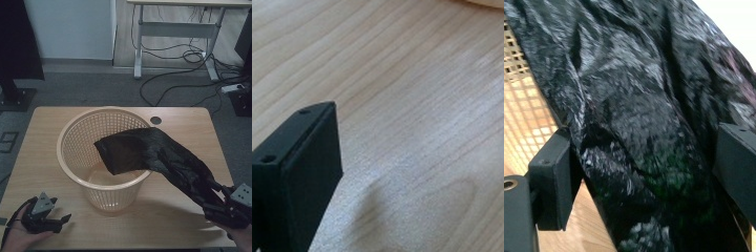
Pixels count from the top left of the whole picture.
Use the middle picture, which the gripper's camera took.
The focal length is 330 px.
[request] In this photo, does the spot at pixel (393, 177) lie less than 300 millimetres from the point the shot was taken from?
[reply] yes
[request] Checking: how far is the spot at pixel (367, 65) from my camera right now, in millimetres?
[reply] 156 millimetres
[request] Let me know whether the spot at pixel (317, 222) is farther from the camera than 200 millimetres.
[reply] no
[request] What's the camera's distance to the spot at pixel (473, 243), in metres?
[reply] 0.111 metres
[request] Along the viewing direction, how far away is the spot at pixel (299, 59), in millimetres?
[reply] 163 millimetres
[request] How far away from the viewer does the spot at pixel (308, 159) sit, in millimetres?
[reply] 87 millimetres
